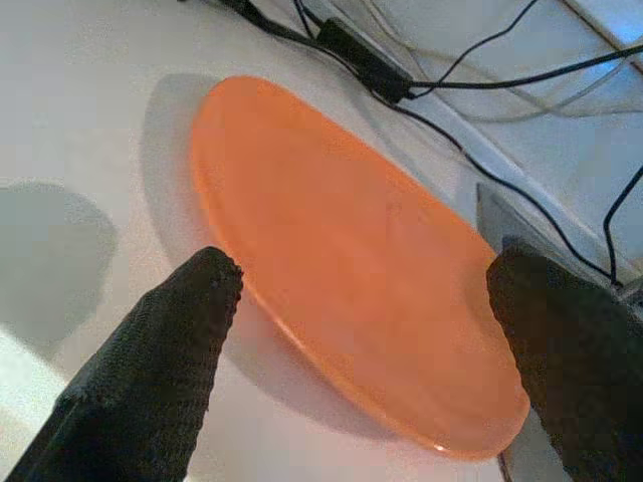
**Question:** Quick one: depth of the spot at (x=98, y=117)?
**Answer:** 17.4 centimetres

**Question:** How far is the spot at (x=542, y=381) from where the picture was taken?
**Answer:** 7.5 centimetres

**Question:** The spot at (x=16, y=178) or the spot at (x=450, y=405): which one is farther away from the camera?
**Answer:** The spot at (x=450, y=405)

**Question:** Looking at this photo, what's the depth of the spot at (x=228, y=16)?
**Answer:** 36.5 centimetres

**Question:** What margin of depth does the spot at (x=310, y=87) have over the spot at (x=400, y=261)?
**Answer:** 11.9 centimetres

